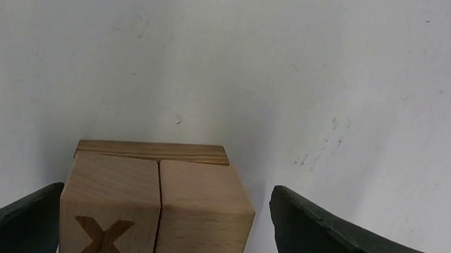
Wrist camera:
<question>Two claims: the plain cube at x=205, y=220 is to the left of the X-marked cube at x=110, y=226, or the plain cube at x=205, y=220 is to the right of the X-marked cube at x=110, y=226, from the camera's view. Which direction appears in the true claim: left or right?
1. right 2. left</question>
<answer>1. right</answer>
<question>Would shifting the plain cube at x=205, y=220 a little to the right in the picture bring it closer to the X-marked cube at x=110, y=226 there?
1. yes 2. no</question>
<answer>2. no</answer>
